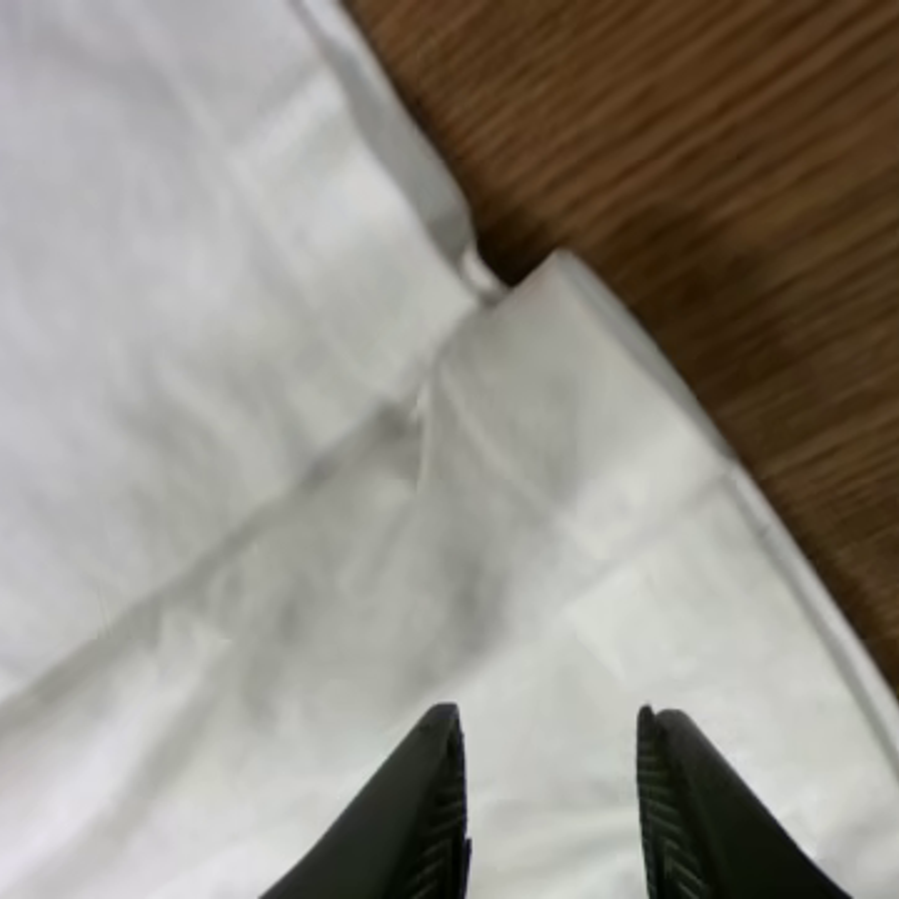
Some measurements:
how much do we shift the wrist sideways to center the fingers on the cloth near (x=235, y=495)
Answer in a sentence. Taken left-right from the claw, the cloth near (x=235, y=495) is located 6.4 cm left.
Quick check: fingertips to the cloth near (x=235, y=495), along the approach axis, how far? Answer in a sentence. Moving straight along its axis, the tool tip reaches the level of the cloth near (x=235, y=495) after 6.4 cm.
